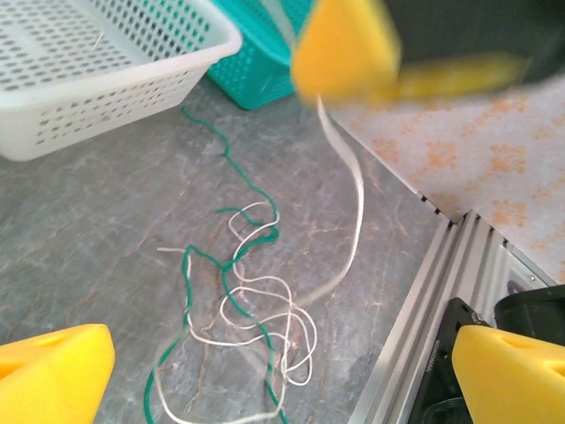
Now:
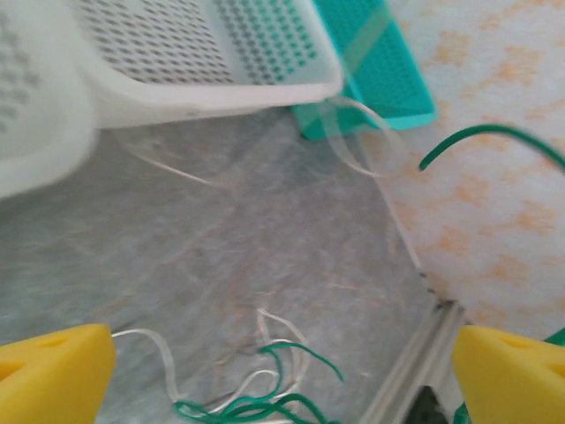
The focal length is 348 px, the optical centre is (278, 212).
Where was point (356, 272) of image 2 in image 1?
[338, 213]
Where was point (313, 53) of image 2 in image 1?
[207, 25]
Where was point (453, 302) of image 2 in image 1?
[468, 213]
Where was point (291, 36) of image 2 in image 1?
[184, 19]
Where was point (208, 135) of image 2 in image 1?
[142, 136]
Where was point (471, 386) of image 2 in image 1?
on the gripper
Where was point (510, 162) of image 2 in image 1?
hidden
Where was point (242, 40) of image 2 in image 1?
[147, 43]
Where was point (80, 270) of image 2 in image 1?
[43, 282]
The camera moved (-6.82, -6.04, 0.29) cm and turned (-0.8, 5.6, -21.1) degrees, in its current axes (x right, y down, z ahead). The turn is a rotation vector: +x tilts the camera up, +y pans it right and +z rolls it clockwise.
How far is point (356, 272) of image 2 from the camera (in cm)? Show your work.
In image 1: (338, 213)
Lens distortion: small
Without the rotation = (338, 213) rotated by (0.8, -5.6, 21.1) degrees = (301, 223)
Shift in x = 301 - 356 = -55 px
Pixels from centre = 301 - 278 = 23 px
Depth = (focal length * move right - pixels from centre * move ahead) / shift = (348 * (-6.82) - 23 * 0.29) / (-55) = (-2373.36 - 6.67) / (-55) = -2380.03 / (-55) = 43.3 cm
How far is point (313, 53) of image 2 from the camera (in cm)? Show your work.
In image 1: (207, 25)
Lens distortion: small
Without the rotation = (207, 25) rotated by (0.8, -5.6, 21.1) degrees = (246, -4)
Shift in x = 246 - 313 = -67 px
Pixels from centre = 246 - 278 = -32 px
Depth = (focal length * move right - pixels from centre * move ahead) / shift = (348 * (-6.82) - (-32) * 0.29) / (-67) = (-2373.36 - (-9.28)) / (-67) = -2364.08 / (-67) = 35.3 cm
